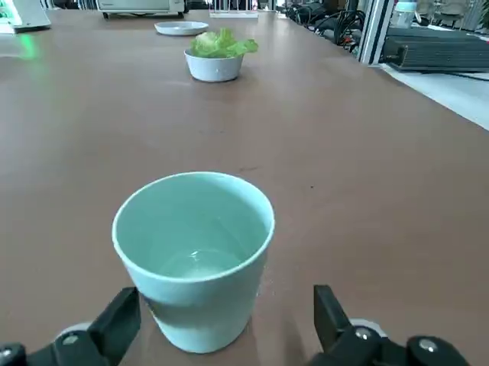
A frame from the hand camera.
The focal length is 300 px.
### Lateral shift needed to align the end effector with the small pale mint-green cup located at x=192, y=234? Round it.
Left by 0.03 metres.

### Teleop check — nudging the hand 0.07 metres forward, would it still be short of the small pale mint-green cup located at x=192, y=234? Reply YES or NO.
NO.

